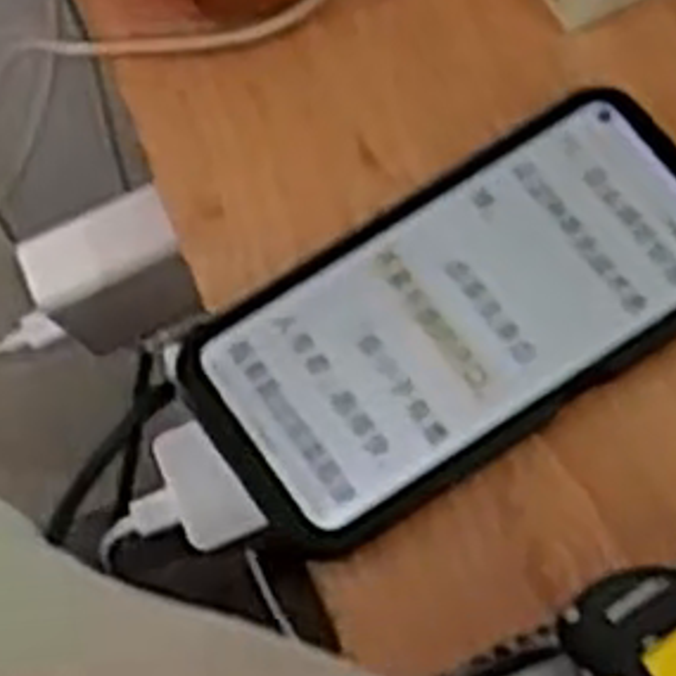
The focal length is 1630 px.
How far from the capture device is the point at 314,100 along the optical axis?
21.09 inches

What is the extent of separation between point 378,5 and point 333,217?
8.3 centimetres

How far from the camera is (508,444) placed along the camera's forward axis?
47.5cm

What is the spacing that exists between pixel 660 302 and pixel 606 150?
54 mm

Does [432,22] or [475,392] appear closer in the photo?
[475,392]

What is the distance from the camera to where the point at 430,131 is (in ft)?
1.706

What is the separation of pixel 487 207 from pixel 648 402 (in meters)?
0.077

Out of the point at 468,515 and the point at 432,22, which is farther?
the point at 432,22

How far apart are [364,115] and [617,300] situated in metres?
0.105

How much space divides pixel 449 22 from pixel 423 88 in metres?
0.028

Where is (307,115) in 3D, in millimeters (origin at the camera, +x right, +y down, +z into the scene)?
(-10, -71, 533)

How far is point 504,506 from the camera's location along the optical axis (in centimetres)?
47.2

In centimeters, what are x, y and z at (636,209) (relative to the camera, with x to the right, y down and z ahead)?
(9.1, -3.9, 49.7)

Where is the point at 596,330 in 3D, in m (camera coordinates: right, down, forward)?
(0.076, -0.002, 0.478)

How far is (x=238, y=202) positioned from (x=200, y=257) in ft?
0.073

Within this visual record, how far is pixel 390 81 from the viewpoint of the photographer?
0.537 metres

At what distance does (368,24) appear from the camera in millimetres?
549

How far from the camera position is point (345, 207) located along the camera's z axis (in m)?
0.512

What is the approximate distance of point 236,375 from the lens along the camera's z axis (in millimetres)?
485

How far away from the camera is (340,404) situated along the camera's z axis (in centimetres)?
47.7

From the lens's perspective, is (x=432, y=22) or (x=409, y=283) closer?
(x=409, y=283)
